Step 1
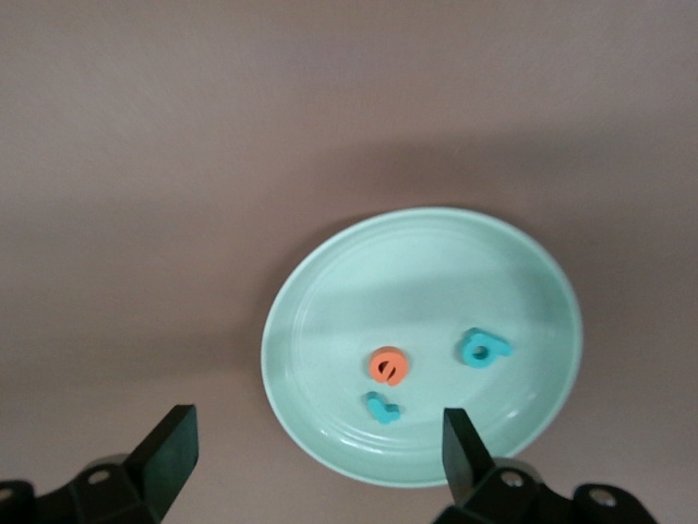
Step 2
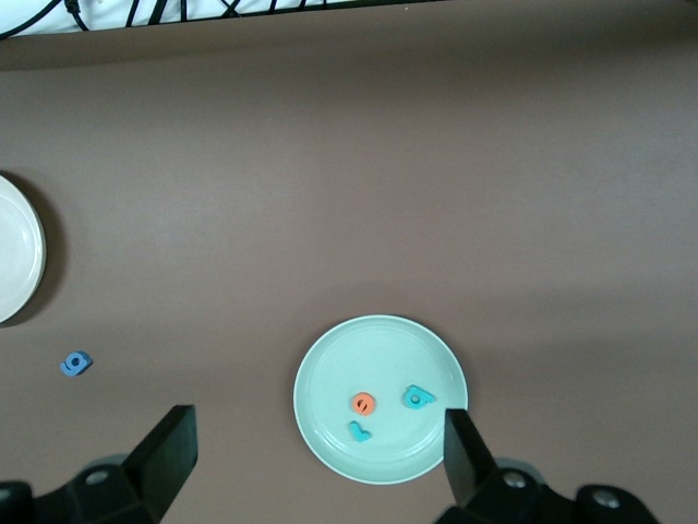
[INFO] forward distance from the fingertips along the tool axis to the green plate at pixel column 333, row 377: 12.8 in.
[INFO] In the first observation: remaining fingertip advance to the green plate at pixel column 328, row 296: 4.2 in.
